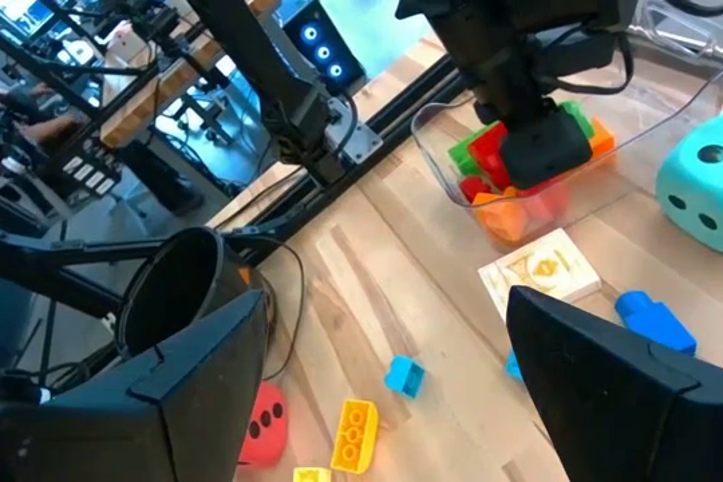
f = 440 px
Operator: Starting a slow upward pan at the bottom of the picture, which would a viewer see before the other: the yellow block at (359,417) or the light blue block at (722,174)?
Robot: the yellow block
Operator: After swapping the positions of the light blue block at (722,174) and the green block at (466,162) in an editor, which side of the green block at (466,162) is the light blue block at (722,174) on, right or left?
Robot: left
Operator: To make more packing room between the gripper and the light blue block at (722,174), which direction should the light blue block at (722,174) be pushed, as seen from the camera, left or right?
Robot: right
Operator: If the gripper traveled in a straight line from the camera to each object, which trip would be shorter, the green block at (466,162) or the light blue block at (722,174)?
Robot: the light blue block
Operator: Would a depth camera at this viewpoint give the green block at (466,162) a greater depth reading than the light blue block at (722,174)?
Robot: yes
